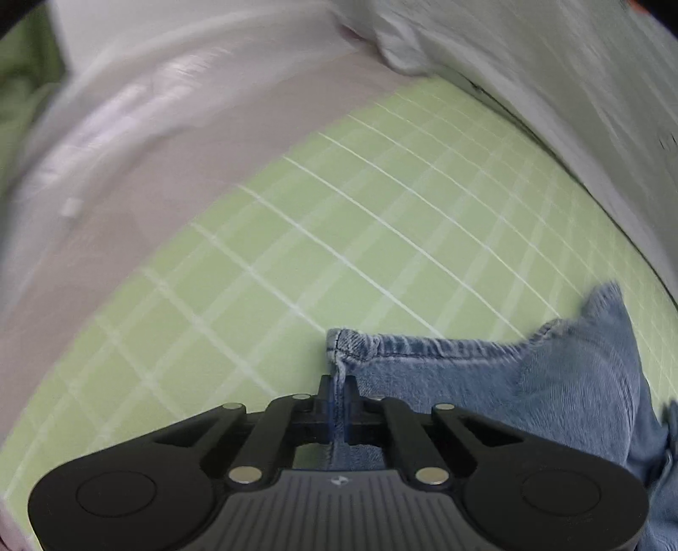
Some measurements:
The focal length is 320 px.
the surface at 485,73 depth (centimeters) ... 29.5
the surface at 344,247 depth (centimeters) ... 21.5
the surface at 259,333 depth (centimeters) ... 18.8
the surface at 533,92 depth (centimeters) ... 27.8
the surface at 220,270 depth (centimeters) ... 19.7
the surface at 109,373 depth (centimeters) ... 16.3
